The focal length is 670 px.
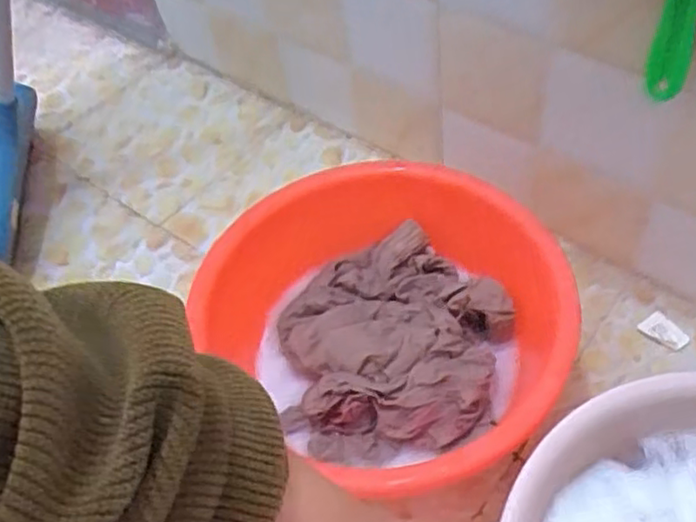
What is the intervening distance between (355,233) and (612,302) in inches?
13.55

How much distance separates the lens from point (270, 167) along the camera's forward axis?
1.10 m

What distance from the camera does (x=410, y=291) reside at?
0.83m

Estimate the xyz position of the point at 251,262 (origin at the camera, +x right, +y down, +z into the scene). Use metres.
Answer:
(-0.123, 0.002, 0.881)

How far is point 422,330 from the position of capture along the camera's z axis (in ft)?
2.55

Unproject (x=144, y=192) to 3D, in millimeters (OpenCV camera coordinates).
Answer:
(-300, -101, 1032)

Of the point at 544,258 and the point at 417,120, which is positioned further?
the point at 417,120

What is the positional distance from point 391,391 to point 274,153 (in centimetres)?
51.4

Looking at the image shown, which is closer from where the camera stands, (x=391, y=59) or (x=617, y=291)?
(x=617, y=291)

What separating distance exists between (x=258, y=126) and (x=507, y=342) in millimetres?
574

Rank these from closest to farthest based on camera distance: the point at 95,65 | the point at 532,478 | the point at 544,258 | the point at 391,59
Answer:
the point at 532,478 → the point at 544,258 → the point at 391,59 → the point at 95,65

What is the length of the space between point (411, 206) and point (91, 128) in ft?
2.03

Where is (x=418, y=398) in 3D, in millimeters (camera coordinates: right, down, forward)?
(77, 150, 731)

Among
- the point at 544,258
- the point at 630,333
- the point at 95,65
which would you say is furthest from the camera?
the point at 95,65

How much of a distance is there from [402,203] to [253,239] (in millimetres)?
194

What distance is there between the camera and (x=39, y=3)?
1406 mm

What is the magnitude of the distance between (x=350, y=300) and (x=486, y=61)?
368 mm

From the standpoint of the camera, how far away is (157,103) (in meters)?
1.14

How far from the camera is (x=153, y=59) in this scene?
3.995ft

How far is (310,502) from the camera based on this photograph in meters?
0.30

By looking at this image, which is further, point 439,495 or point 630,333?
point 630,333

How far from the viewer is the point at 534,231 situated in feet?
2.28

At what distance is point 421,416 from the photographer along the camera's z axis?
72.4 cm
